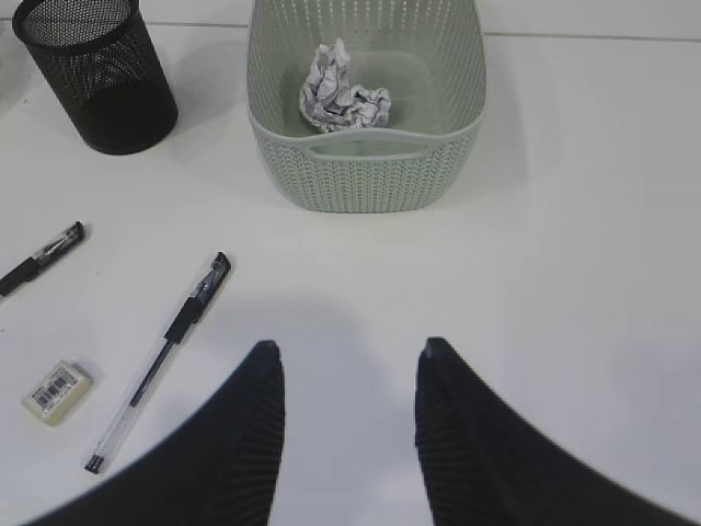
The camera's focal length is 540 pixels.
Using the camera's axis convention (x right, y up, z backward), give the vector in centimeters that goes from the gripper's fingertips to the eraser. -16.9, -6.0, -19.6
